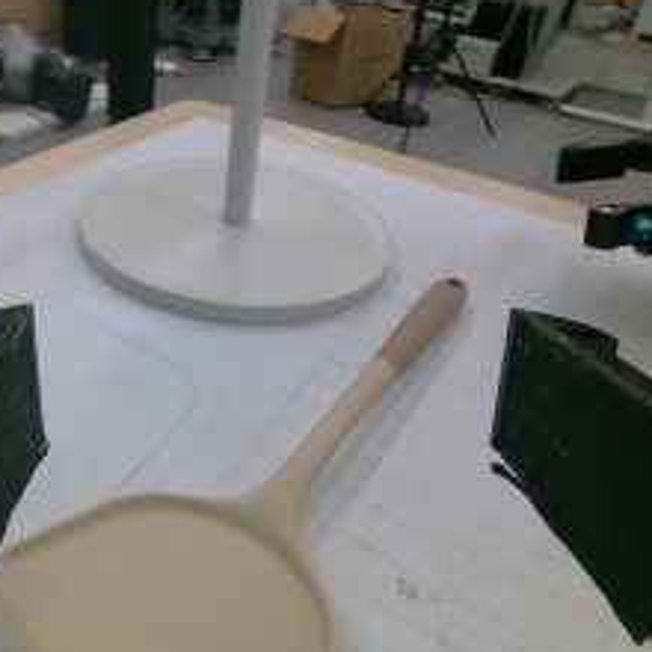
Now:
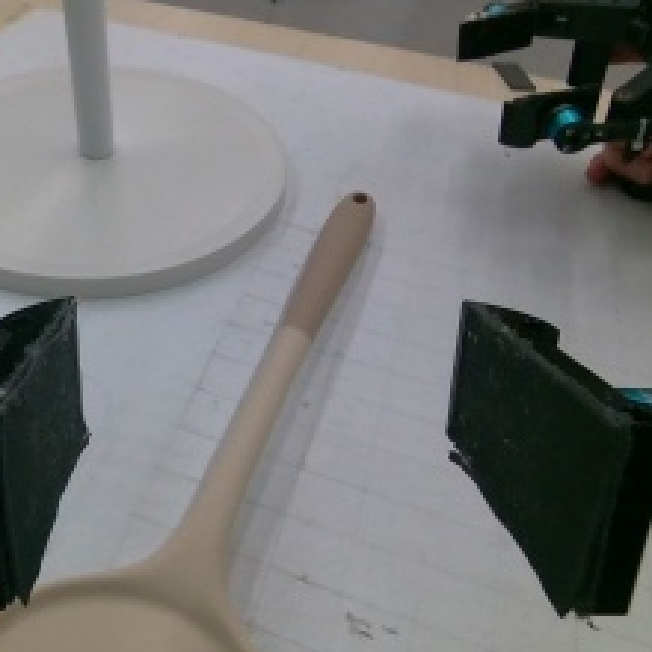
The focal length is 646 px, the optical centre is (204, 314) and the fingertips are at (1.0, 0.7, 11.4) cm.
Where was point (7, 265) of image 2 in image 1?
[158, 285]
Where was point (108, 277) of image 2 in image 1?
[234, 304]
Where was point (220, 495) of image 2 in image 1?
[301, 468]
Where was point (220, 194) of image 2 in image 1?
[334, 262]
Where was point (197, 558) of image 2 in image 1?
[279, 505]
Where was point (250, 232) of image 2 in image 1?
[355, 293]
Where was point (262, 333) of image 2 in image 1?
[354, 368]
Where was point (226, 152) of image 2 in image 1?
[343, 234]
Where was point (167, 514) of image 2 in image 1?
[257, 475]
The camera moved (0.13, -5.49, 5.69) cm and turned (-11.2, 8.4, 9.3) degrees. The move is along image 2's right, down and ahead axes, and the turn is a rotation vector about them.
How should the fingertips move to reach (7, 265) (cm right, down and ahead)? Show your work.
In image 1: (158, 285)
Lens distortion: small
With the camera's turn undone = (158, 285) rotated by (11.2, -8.4, -9.3) degrees = (44, 170)
Shift in y = 170 − 265 = -95 px
Pixels from centre = 170 − 314 = -144 px
Depth = (focal length × move down − pixels from centre × move ahead) / shift = (646 × (-5.49) − (-144) × 5.69) / (-95) = (-3546.54 − (-819.36)) / (-95) = -2727.18 / (-95) = 28.7 cm
Right of the camera = (x − centre x) × depth / focal length = (7 − 204) × 28.7 / 646 = -8.8 cm
Down from the camera = (y − centre y) × depth / focal length = (265 − 314) × 28.7 / 646 = -2.2 cm
From the fingertips = (right, down, depth) − fingertips = (-8.8, -2.2, 28.7) − (1.0, 0.7, 11.4) = (-9.8, -2.9, 17.3) cm
Between the fingers? no
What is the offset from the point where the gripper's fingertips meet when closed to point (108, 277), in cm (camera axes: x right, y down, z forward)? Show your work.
In image 1: (234, 304)
Lens distortion: small
With the camera's turn undone = (234, 304) rotated by (11.2, -8.4, -9.3) degrees = (126, 179)
Shift in y = 179 − 277 = -98 px
Pixels from centre = 179 − 314 = -135 px
Depth = (focal length × move down − pixels from centre × move ahead) / shift = (646 × (-5.49) − (-135) × 5.69) / (-98) = (-3546.54 − (-768.15)) / (-98) = -2778.39 / (-98) = 28.4 cm
Right of the camera = (x − centre x) × depth / focal length = (108 − 204) × 28.4 / 646 = -4.2 cm
Down from the camera = (y − centre y) × depth / focal length = (277 − 314) × 28.4 / 646 = -1.6 cm
From the fingertips = (right, down, depth) − fingertips = (-4.2, -1.6, 28.4) − (1.0, 0.7, 11.4) = (-5.2, -2.3, 17.0) cm
Between the fingers? no
